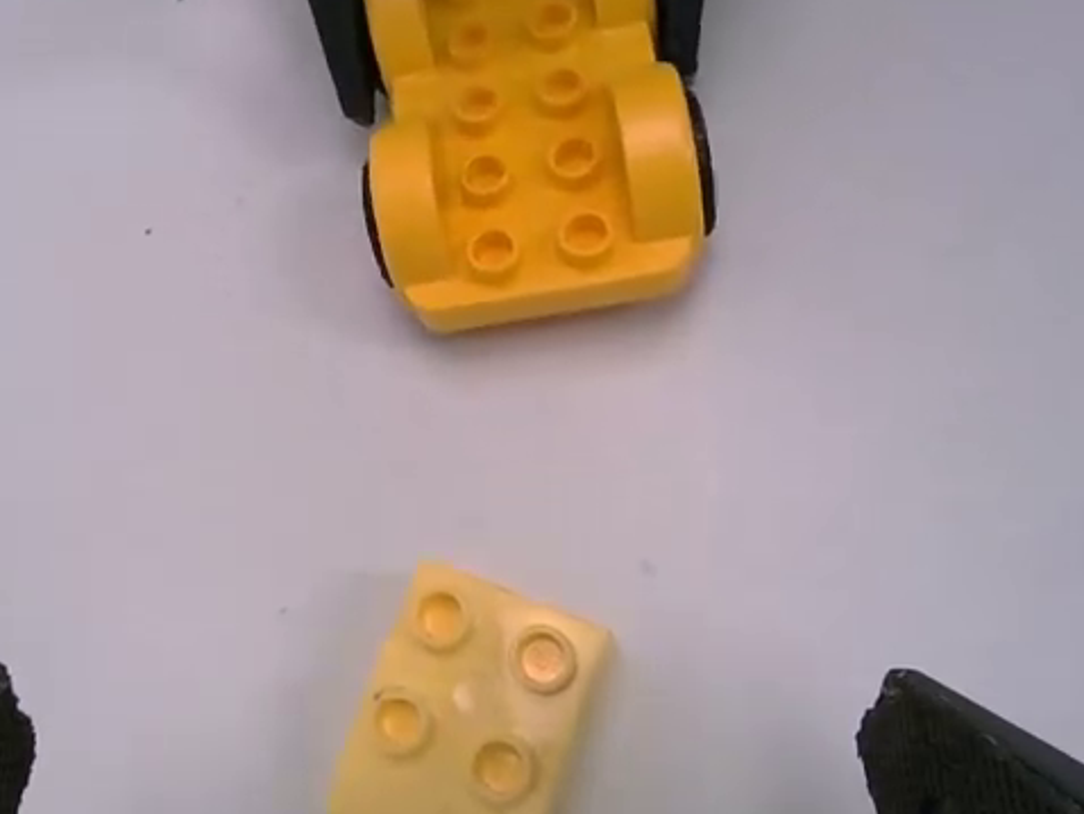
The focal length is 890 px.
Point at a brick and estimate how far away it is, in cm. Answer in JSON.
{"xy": [470, 747], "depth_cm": 12.8}
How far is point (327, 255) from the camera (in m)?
0.191
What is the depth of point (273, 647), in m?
0.162
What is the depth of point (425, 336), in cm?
17.8
